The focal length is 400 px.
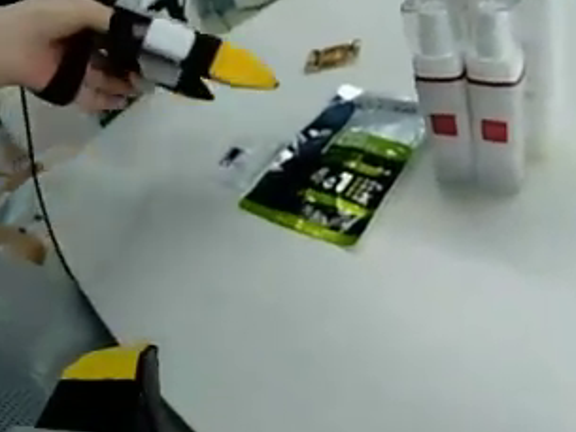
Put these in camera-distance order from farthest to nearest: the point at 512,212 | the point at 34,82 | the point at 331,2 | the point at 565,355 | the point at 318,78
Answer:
the point at 331,2, the point at 318,78, the point at 34,82, the point at 512,212, the point at 565,355

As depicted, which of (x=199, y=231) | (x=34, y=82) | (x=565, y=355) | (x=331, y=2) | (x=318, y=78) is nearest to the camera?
(x=565, y=355)

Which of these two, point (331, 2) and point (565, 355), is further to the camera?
point (331, 2)

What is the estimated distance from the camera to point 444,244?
0.711 ft

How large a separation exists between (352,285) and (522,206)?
11.2 cm

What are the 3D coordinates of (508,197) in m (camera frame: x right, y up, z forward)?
(0.133, 0.010, 0.217)

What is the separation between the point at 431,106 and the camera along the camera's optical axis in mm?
203

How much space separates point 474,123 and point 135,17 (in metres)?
0.23

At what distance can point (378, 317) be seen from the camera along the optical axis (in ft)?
0.67

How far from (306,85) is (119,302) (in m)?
0.29

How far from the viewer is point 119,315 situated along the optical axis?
0.948 ft

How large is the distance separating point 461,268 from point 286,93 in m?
0.29

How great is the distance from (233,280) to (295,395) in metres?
0.10

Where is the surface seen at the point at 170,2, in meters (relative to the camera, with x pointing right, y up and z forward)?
(-0.294, 0.473, 0.805)

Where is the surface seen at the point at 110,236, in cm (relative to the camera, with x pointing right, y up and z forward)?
(-17.7, -2.4, 37.0)

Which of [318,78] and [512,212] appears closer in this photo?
[512,212]

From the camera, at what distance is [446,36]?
17.1 cm

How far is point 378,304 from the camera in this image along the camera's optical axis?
210 millimetres

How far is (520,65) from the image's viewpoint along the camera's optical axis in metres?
0.16

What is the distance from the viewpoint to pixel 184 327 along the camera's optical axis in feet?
0.84

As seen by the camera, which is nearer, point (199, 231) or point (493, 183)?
point (493, 183)

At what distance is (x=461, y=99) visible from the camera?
0.19m

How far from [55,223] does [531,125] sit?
0.51 metres
